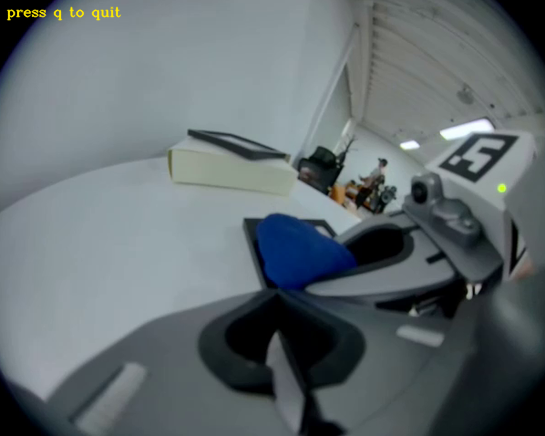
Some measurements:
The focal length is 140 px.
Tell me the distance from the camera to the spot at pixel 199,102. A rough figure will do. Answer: 37 centimetres
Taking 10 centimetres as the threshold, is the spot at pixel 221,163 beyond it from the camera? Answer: Yes
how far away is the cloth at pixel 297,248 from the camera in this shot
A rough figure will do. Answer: 10 centimetres
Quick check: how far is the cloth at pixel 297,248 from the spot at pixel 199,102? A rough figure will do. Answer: 57 centimetres
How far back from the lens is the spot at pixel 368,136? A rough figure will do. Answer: 330 centimetres
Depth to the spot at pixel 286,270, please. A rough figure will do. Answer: 10 centimetres
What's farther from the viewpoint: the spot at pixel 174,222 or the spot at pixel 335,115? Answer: The spot at pixel 335,115
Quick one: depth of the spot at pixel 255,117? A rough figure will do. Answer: 62 centimetres
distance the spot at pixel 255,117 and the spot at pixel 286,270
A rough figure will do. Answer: 78 centimetres
